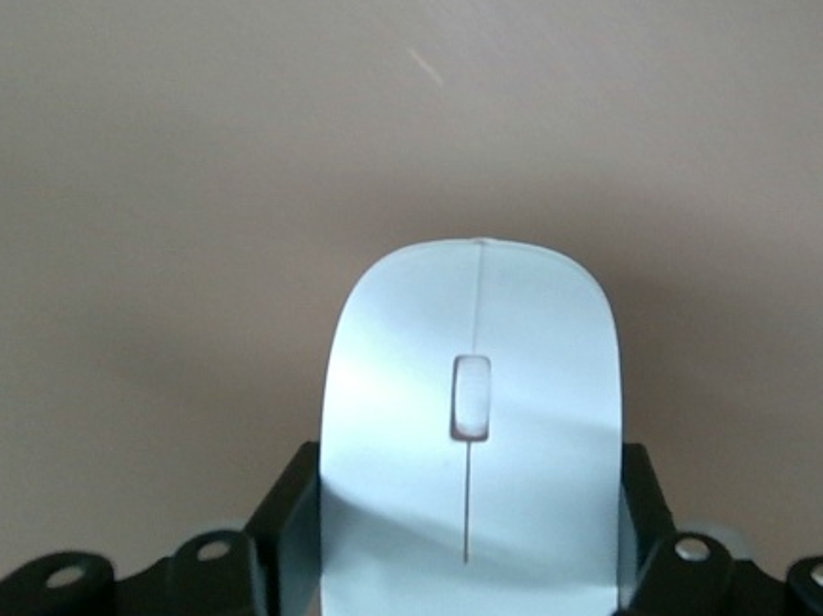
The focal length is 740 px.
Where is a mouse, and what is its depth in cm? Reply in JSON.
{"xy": [471, 457], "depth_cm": 13.8}
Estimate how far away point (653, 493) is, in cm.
13.2
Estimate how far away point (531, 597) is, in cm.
14.0
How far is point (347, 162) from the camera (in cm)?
29.3
